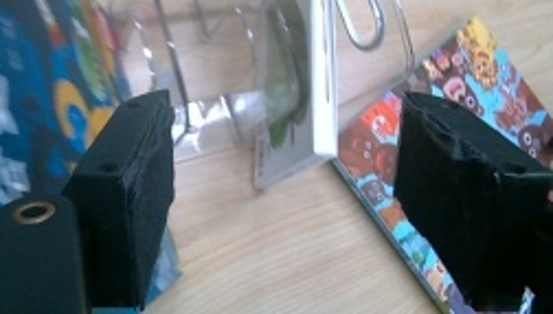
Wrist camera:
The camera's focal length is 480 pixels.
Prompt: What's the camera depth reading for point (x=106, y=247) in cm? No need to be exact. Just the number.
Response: 7

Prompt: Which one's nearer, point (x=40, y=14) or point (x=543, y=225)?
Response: point (x=543, y=225)

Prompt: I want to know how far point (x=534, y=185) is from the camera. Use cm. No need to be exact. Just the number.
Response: 7

